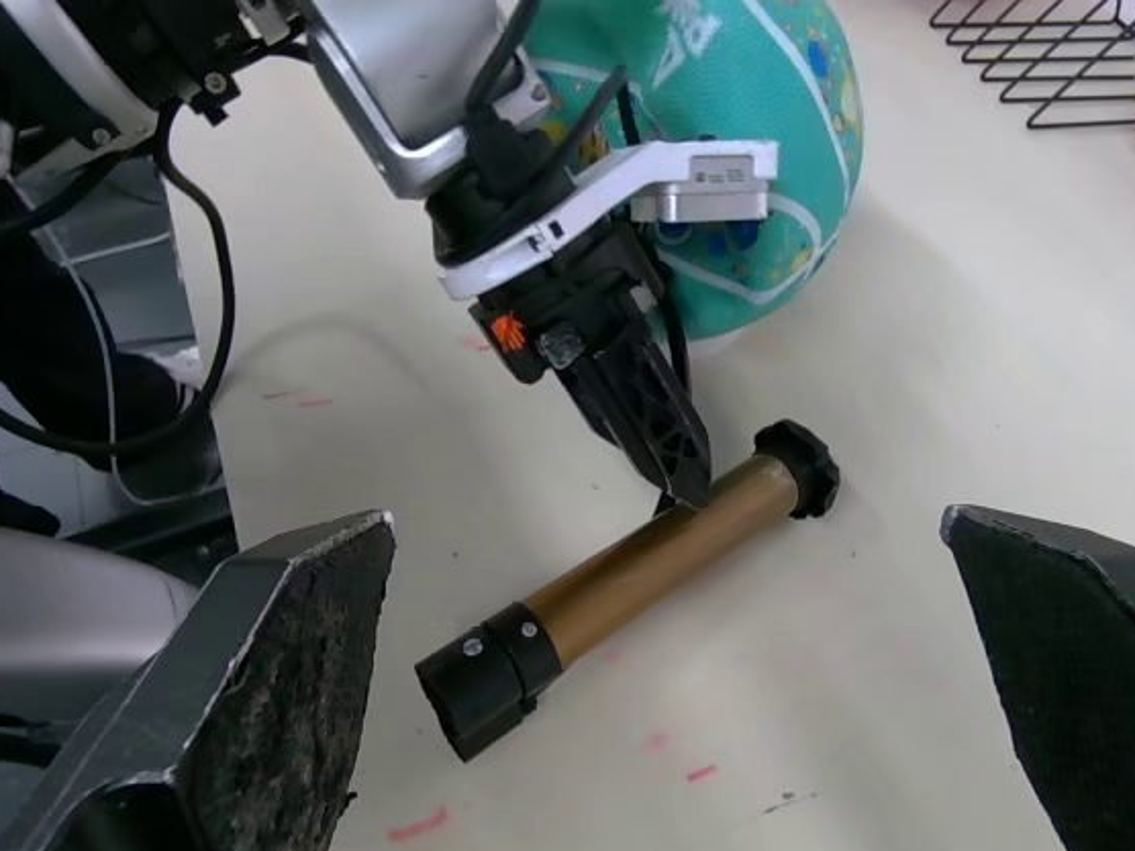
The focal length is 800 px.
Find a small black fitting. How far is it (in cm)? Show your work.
Position in the image: (782, 439)
Edge pixels: (776, 422), (826, 512)
Apparent size = √((826 - 776)² + (512 - 422)²) = 103 px
Physical size ≈ 4.1 cm
Distance from the camera = focal length · physical size / apparent size = 800 · 4.1 / 103 = 31.8 cm
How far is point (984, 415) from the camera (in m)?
0.392
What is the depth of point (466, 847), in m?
0.263
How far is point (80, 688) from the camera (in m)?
0.425
